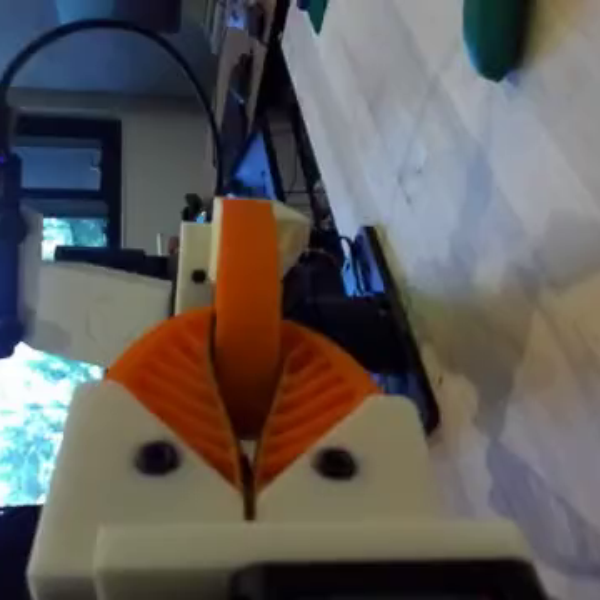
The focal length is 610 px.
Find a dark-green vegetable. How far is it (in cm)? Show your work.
Pixel: (497, 34)
Edges: (464, 40), (525, 40)
Apparent size = 525 - 464 = 61 px
Real size ≈ 3.3 cm
Distance from the camera = focal length × real size / apparent size = 610 × 3.3 / 61 = 33.0 cm
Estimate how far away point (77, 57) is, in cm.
321.2
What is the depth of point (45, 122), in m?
3.256
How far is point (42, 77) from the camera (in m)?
3.279
